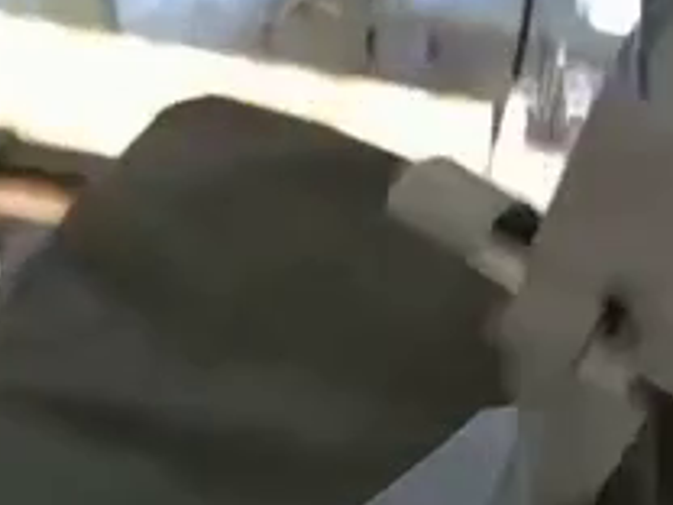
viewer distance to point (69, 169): 548 mm
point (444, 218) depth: 255 mm
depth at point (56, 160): 552 mm
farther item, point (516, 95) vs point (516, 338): point (516, 95)
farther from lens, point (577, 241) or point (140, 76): point (140, 76)
